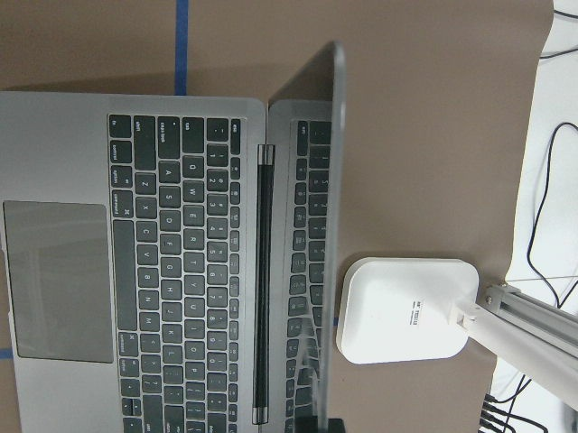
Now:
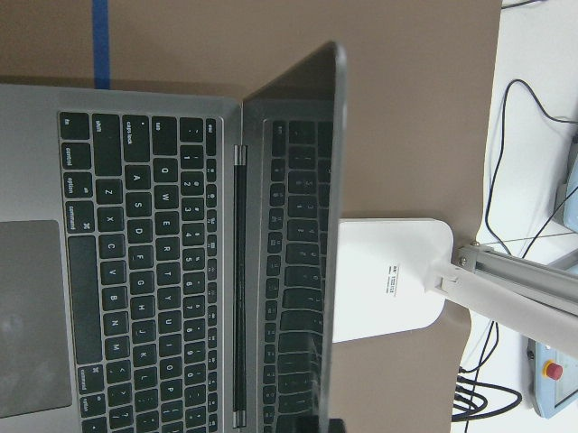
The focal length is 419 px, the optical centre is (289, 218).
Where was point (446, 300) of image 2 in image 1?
[468, 336]
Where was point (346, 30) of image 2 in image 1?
[382, 98]
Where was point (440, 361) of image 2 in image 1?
[464, 389]
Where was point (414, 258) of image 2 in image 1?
[438, 295]
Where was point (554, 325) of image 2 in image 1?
[553, 370]
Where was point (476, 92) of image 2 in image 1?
[508, 146]
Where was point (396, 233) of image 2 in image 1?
[421, 272]
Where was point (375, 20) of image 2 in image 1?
[409, 88]
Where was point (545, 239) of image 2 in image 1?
out of view
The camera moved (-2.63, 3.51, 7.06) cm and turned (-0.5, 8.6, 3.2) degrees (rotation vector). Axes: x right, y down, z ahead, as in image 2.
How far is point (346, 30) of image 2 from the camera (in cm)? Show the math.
Same point in image 1: (382, 98)
Lens distortion: small
Without the rotation = (382, 98) rotated by (0.5, -8.6, -3.2) degrees = (311, 93)
Shift in y = 93 - 30 = 63 px
Pixels from centre = 93 - 218 = -125 px
Depth = (focal length * move down - pixels from centre * move ahead) / shift = (419 * 3.51 - (-125) * 7.06) / 63 = (1470.69 - (-882.5)) / 63 = 2353.19 / 63 = 37.4 cm
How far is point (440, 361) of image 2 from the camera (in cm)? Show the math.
Same point in image 1: (464, 389)
Lens distortion: small
Without the rotation = (464, 389) rotated by (0.5, -8.6, -3.2) degrees = (402, 369)
Shift in x = 402 - 440 = -38 px
Pixels from centre = 402 - 289 = 113 px
Depth = (focal length * move right - pixels from centre * move ahead) / shift = (419 * (-2.63) - 113 * 7.06) / (-38) = (-1101.97 - 797.78) / (-38) = -1899.75 / (-38) = 50.0 cm
